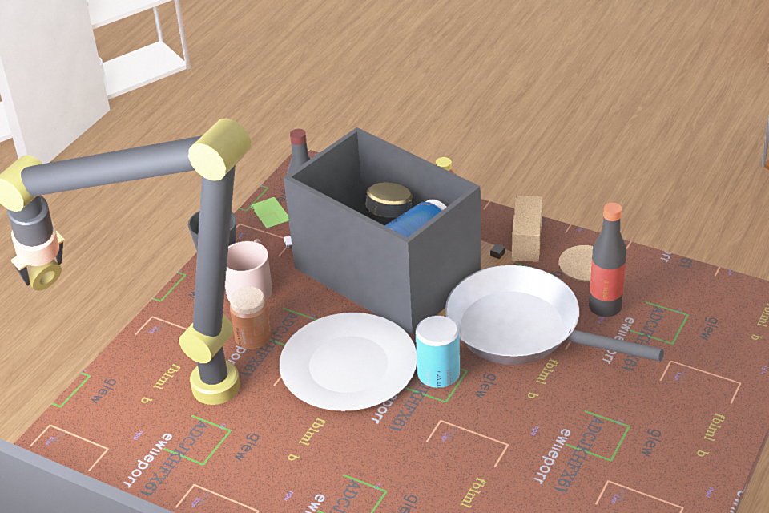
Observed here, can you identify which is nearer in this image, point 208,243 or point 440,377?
point 208,243

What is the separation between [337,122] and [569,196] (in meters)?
0.782

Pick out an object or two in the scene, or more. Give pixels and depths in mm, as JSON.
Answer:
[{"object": "mug", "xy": [248, 268], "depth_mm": 2589}, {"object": "jar", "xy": [250, 317], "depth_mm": 2396}]

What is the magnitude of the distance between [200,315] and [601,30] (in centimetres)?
259.4

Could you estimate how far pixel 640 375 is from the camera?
7.732 ft

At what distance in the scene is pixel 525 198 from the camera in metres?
2.640

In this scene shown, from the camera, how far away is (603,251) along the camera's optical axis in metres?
2.381

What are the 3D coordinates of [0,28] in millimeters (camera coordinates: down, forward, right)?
(-623, 3696, -1049)

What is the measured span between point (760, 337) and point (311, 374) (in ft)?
2.634

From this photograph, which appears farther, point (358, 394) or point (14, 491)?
point (358, 394)

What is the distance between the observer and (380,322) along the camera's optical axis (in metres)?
2.472

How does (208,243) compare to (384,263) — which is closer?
(208,243)

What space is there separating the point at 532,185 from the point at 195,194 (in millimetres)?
966

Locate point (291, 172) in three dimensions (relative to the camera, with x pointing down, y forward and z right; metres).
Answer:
(-0.154, 2.485, -0.170)

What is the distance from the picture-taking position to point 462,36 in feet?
14.686

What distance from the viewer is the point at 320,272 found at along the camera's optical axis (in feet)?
8.412

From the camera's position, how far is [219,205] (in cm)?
204.2

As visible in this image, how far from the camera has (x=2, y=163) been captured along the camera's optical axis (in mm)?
4061
